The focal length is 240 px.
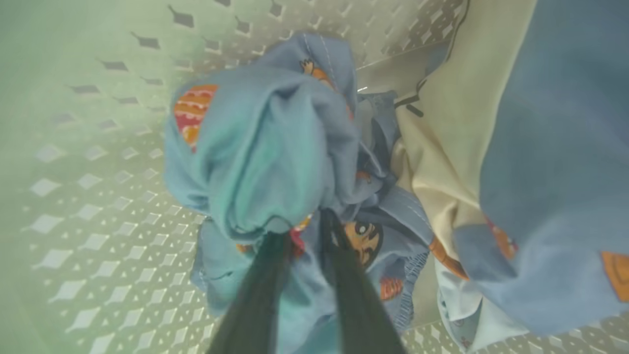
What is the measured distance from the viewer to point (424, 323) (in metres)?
0.19
